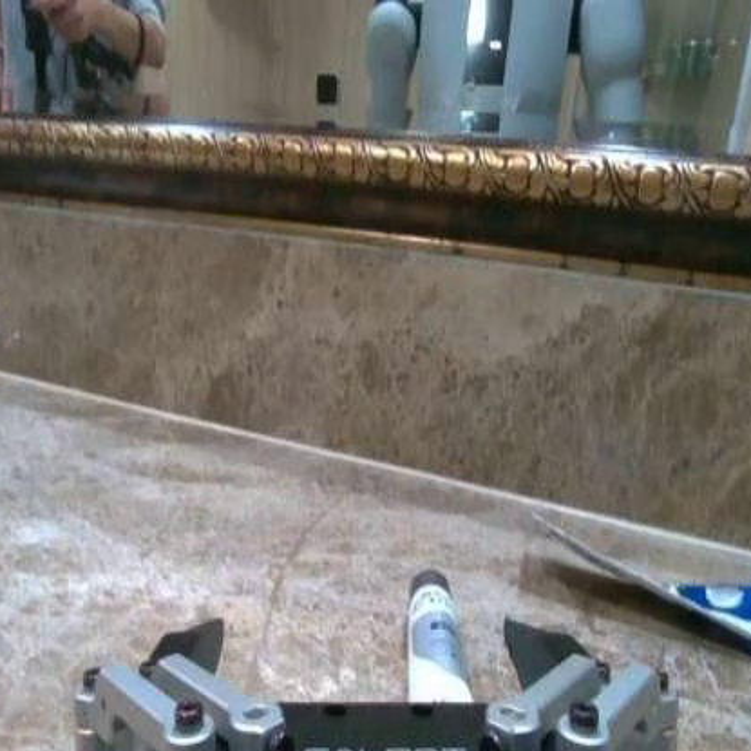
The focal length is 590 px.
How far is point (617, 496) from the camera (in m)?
0.399
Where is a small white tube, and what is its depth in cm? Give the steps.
Pixel: (431, 632)
Opposite edges: (408, 636), (458, 636)
Size in the image = 458 − 408 = 50 px
Actual size ≈ 2.2 cm
Distance = focal length × actual size / size in the image = 590 × 2.2 / 50 = 26.0 cm
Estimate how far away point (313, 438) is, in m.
0.469
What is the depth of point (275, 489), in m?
0.409
